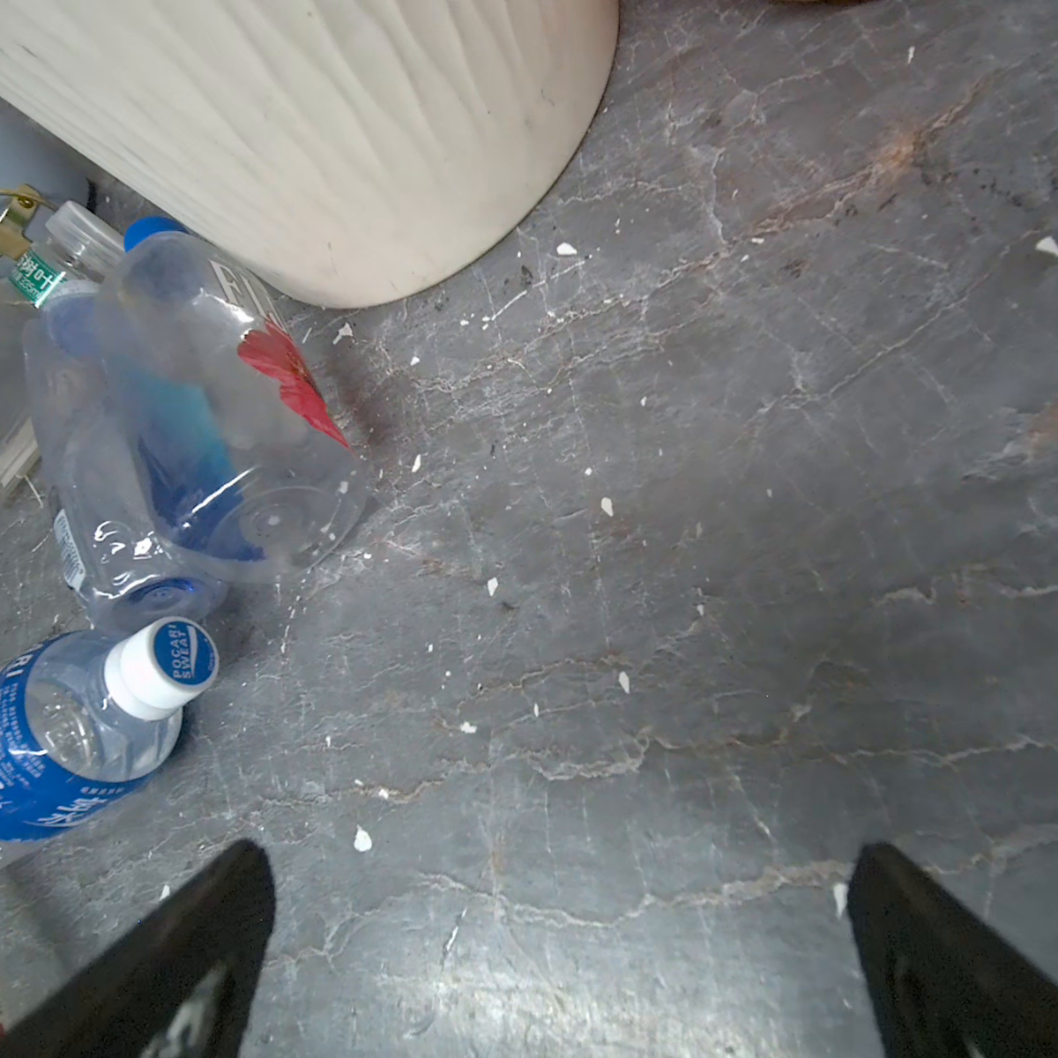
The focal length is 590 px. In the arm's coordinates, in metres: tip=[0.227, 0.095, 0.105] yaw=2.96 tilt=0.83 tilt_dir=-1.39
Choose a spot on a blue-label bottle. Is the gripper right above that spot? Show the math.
Blue-label bottle: pixel (40, 741)
Spot straight below the gripper: (671, 796)
Offset right in the image ≈ -0.204 m
Offset up in the image ≈ 0.016 m
Image right, in the arm's axes = (cos(yaw), sin(yaw)) = (cos(2.96), sin(2.96)) = (-0.984, 0.181)
Image up, in the arm's axes = (-sin(yaw), cos(yaw)) = (-0.181, -0.984)
Move = offset right × image right + offset up × image up = -0.204 × (-0.984, 0.181) + 0.016 × (-0.181, -0.984) = (0.198, -0.053) m
Target = tip + move = (0.227, 0.095) + (0.198, -0.053) = (0.425, 0.042) m
Length of the move = √(0.198² + (-0.053)²) = 0.205 m
Lined up (within 0.02 m)? 0.205 ≥ 0.02, so no
